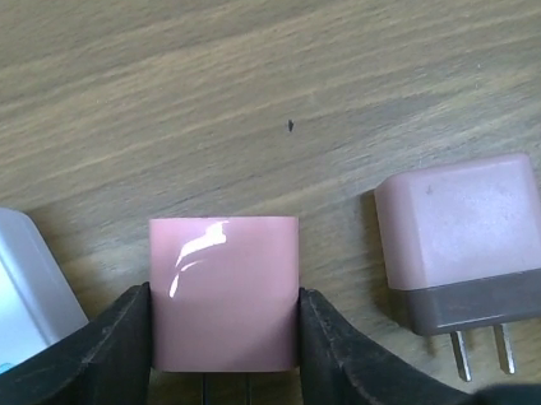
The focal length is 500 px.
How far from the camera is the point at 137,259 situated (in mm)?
159

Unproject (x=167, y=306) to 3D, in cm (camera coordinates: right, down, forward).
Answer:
(-2.8, 2.8, 13.1)

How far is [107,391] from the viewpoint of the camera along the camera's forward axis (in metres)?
0.090

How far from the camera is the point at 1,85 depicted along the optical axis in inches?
6.52

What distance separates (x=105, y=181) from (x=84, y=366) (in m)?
0.088

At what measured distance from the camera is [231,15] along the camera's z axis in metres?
0.167

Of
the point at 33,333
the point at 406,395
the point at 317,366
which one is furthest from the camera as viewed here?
the point at 33,333

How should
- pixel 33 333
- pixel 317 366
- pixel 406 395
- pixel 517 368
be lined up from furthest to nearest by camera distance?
1. pixel 517 368
2. pixel 33 333
3. pixel 317 366
4. pixel 406 395

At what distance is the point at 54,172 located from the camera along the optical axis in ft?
0.533

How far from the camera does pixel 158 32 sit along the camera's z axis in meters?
0.167

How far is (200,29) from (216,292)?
0.290ft

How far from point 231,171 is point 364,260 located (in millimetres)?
51

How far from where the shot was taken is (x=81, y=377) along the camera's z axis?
0.259ft

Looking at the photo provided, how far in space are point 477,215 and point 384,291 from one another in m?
0.039

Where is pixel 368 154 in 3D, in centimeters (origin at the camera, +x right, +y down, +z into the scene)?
(3.1, -1.5, 16.2)

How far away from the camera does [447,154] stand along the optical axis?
162 mm

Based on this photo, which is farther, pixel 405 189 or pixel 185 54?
pixel 185 54

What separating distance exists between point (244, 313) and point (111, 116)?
0.081 meters

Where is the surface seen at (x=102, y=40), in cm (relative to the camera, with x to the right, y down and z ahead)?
(-5.6, -5.4, 16.7)

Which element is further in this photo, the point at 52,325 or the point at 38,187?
the point at 38,187

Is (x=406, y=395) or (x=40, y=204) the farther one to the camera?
(x=40, y=204)

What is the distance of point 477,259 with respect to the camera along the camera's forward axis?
0.132 meters

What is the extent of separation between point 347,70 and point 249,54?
0.032 m
